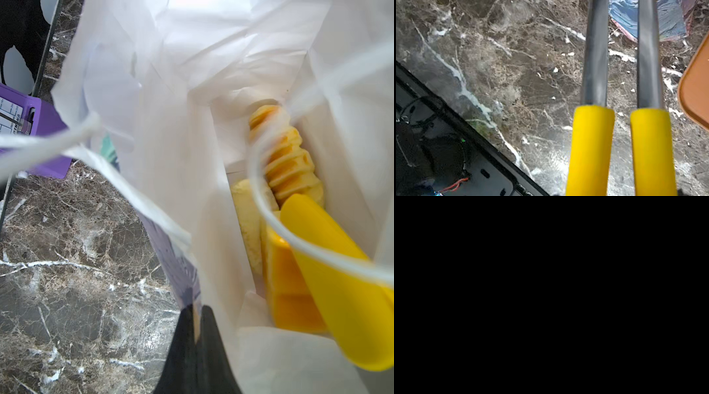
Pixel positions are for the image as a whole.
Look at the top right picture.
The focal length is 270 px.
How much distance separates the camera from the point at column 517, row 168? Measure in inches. approximately 16.4 in
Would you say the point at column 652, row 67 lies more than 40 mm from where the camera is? yep
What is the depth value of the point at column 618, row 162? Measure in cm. approximately 36.2 cm
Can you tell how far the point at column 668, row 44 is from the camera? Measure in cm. approximately 33.5 cm
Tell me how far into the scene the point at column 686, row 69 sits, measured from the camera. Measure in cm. approximately 31.6 cm
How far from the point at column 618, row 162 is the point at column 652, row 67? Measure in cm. approximately 29.4 cm
